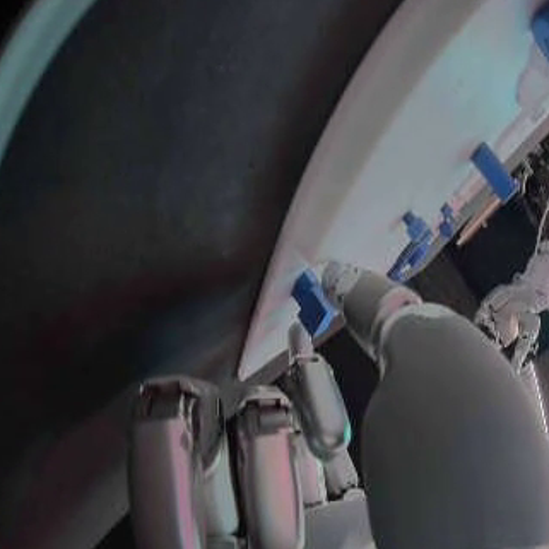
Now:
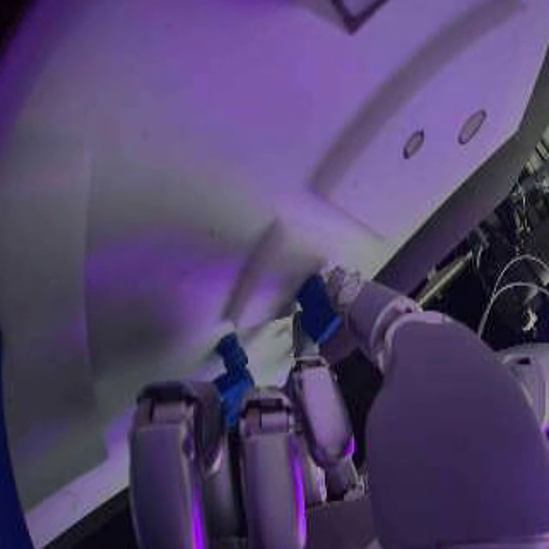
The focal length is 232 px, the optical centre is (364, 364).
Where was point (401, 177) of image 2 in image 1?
[514, 139]
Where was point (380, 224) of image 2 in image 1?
[500, 158]
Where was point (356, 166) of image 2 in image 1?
[509, 138]
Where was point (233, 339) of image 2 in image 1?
[447, 202]
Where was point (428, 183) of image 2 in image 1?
[519, 139]
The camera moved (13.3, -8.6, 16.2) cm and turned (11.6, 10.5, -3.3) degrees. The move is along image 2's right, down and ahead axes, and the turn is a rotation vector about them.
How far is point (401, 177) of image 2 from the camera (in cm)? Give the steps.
Match in image 1: (514, 139)
Lens distortion: too large to triangulate
Depth ≈ 10.2 cm
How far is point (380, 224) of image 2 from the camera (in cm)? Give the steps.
Match in image 1: (500, 158)
Lens distortion: too large to triangulate
Depth ≈ 13.6 cm
